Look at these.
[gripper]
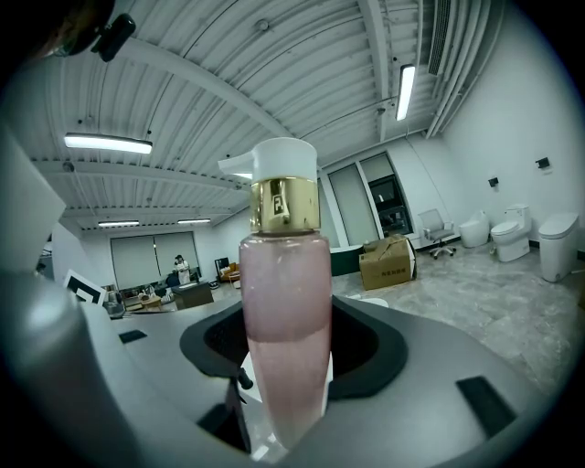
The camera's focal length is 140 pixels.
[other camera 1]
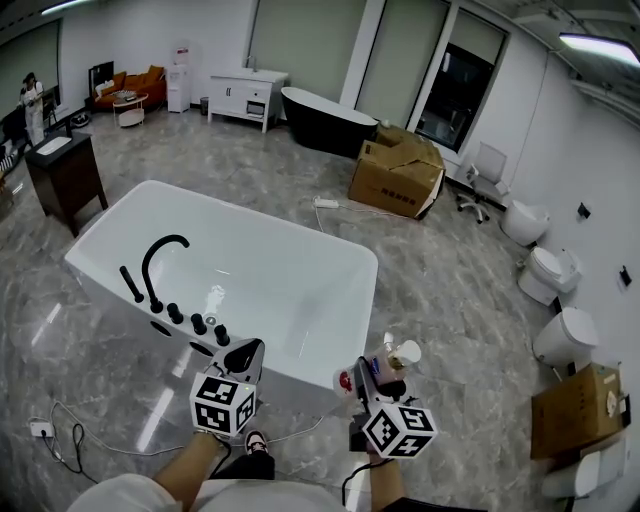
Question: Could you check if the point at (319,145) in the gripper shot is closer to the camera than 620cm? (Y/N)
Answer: Y

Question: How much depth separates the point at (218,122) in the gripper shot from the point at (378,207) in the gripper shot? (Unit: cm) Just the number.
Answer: 160

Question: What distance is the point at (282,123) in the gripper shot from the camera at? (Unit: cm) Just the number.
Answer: 191

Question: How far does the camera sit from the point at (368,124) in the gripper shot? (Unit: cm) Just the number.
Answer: 220

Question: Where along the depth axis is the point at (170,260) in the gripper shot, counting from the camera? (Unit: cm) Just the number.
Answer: 432

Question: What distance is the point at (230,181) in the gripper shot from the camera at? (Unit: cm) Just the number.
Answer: 319

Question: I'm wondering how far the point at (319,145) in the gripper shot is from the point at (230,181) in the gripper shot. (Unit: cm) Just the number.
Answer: 228

